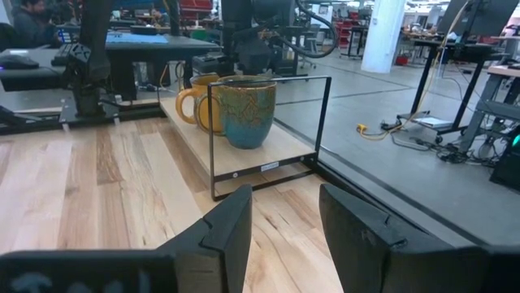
<question>If someone said the camera shows the black frame bar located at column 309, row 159 on the gripper's right, would you agree or disagree?</question>
<answer>agree</answer>
<question>To keep clear of the black frame bar, should the operator jog the gripper to the right or left, as seen in the camera image?</question>
<answer>left</answer>
